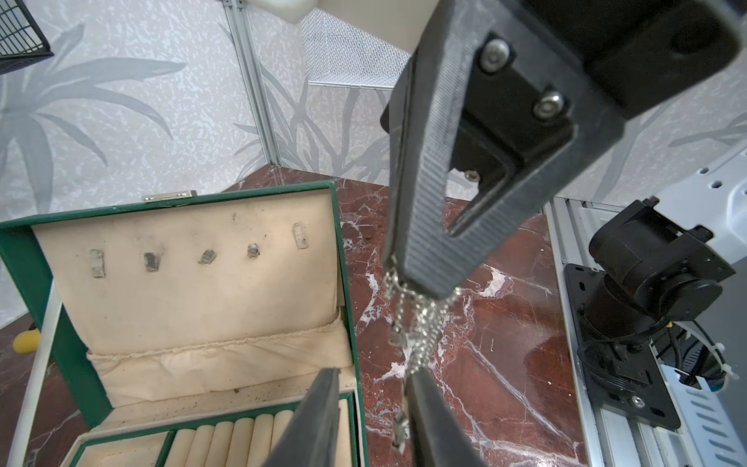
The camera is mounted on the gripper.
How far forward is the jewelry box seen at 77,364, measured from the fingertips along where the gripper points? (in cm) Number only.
8.1
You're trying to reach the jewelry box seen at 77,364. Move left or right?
left
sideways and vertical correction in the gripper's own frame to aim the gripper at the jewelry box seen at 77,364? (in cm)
left by 23.9 / down by 9.7
